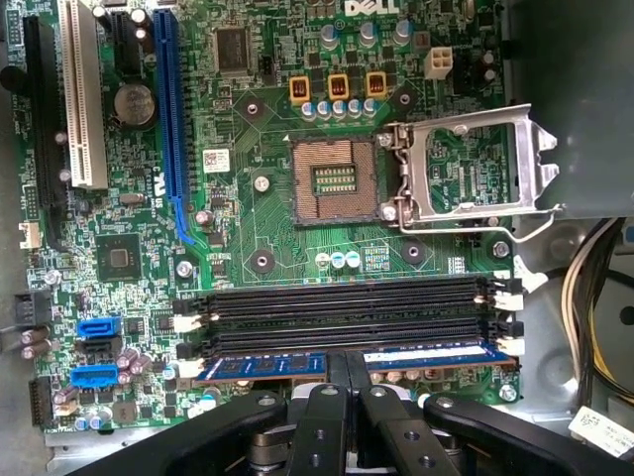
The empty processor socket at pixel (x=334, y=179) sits 8 inches from the camera.
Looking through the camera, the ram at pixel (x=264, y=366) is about 7 inches away.
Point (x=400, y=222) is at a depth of 7 inches.
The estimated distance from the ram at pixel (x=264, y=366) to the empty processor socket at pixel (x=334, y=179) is 4 inches.
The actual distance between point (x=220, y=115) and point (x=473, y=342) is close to 6 inches.
